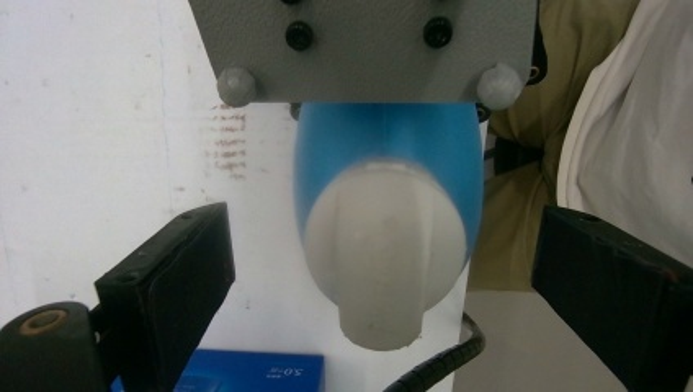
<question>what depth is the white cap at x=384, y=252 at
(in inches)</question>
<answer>~3.7 inches</answer>
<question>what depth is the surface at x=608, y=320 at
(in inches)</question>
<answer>~2.9 inches</answer>
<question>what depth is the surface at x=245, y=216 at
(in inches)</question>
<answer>~13.8 inches</answer>
